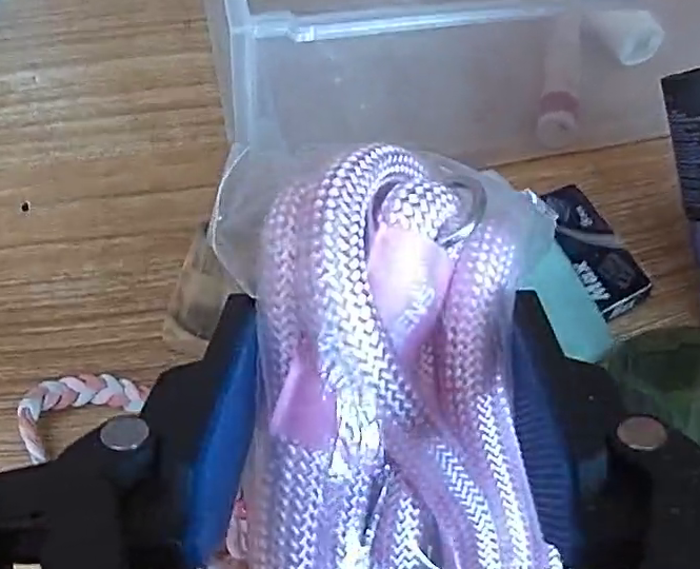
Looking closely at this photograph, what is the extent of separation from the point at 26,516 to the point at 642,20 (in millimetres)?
198

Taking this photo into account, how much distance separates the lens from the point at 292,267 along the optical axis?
0.111m

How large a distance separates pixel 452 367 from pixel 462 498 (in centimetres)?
2.4

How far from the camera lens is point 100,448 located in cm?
8.0

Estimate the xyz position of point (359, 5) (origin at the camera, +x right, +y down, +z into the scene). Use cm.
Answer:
(0.3, -12.2, 26.7)

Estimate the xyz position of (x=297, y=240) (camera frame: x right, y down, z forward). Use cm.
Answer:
(-0.9, -0.7, 11.1)

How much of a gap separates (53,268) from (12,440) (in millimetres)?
57

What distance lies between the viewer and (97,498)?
0.072 meters

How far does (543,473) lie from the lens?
0.292ft

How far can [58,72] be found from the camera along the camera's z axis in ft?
0.762

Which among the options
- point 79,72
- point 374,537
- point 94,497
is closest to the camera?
point 94,497

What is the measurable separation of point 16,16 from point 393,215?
23.1 cm

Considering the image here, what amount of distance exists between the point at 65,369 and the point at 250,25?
4.26 inches

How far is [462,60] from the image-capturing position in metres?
0.169

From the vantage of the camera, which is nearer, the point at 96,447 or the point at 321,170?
the point at 96,447

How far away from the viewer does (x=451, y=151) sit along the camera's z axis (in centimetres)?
20.9

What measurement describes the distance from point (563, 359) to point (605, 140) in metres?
0.164

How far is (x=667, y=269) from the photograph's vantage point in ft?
0.685

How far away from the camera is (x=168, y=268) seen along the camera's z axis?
0.193m

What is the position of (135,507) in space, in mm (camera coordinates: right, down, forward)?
(-27, 29, 76)

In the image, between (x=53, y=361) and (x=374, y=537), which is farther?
(x=53, y=361)

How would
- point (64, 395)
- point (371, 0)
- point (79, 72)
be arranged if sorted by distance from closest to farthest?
point (64, 395) → point (79, 72) → point (371, 0)
